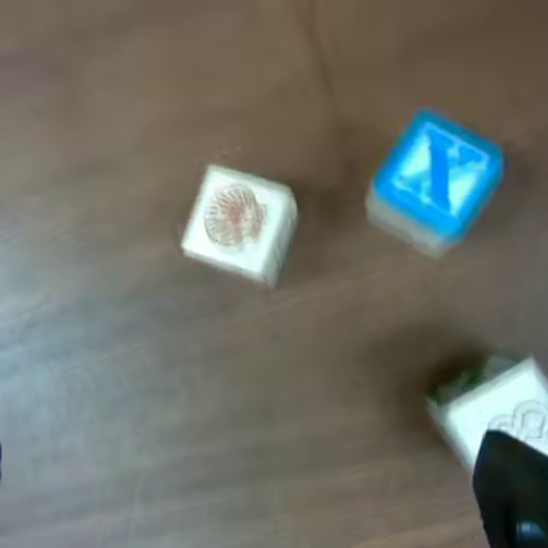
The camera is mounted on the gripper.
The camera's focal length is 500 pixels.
Measure the sideways offset of the blue-marked cube at pixel (440,174) from the jaws. (Unit: meters)
Answer:
Probably 0.062 meters right.
In the direction the gripper is pointing, how far off is the blue-marked cube at pixel (440,174) in meters?
Answer:
Close to 0.078 meters.
In the gripper's frame of reference, is the red-brown shell drawing at pixel (236,212) up or down from the jaws' axis, and how much in meters?
Answer:
Estimate: 0.022 meters up.
